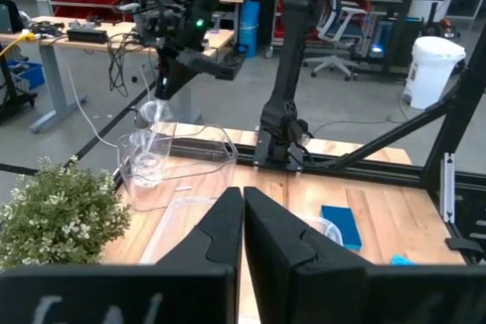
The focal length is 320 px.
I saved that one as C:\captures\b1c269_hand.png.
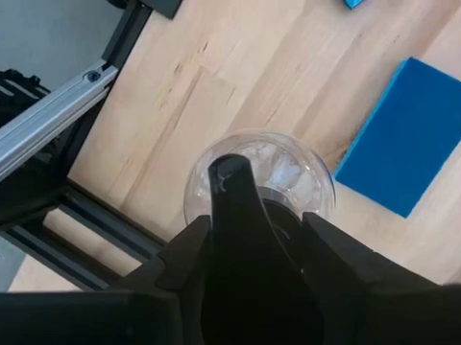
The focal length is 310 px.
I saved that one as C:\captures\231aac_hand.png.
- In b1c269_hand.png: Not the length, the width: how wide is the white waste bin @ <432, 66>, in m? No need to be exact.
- 0.4 m
